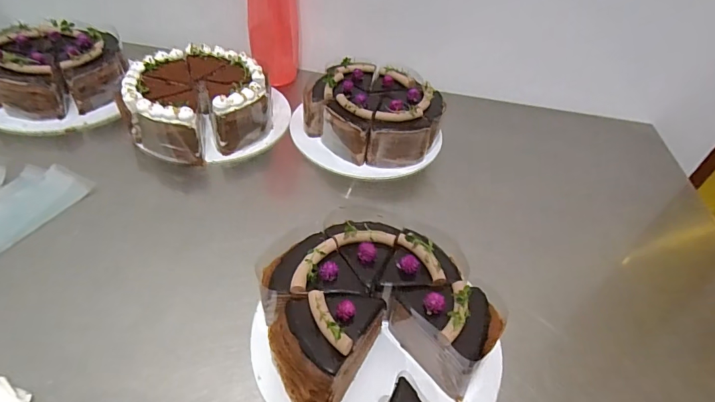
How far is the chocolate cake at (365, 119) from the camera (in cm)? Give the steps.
Endpoints: (302, 110), (444, 110)
Real size ≈ 19.2 cm
Size in pixels = 444 − 302 = 142 px
Focal length ≈ 420 px
Depth = focal length × real size ÷ size in pixels = 420 × 19.2 ÷ 142 = 56.8 cm
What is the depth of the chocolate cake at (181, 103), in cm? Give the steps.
Endpoints: (117, 99), (272, 99)
Real size ≈ 20.5 cm
Size in pixels = 272 − 117 = 155 px
Depth = focal length × real size ÷ size in pixels = 420 × 20.5 ÷ 155 = 55.5 cm
